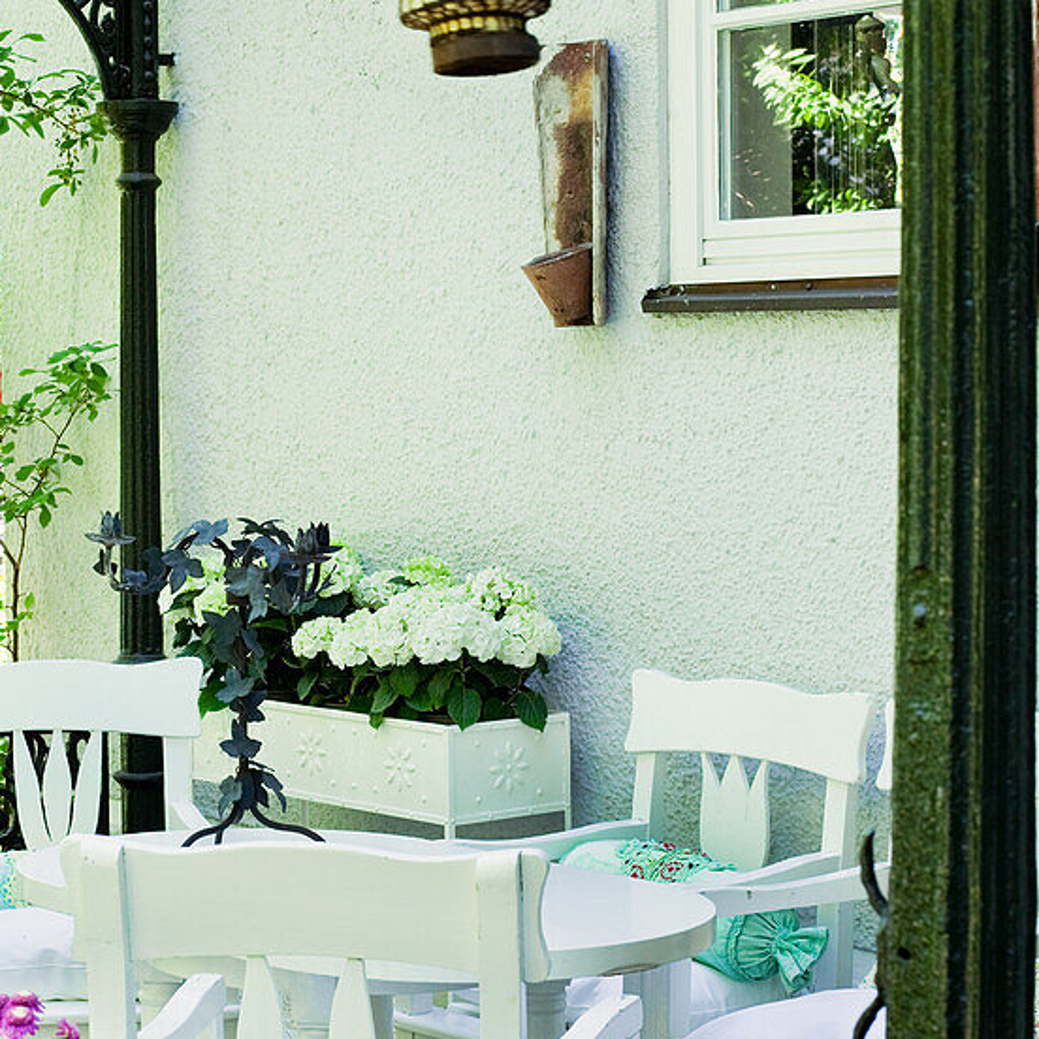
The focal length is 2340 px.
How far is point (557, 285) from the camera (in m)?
4.656
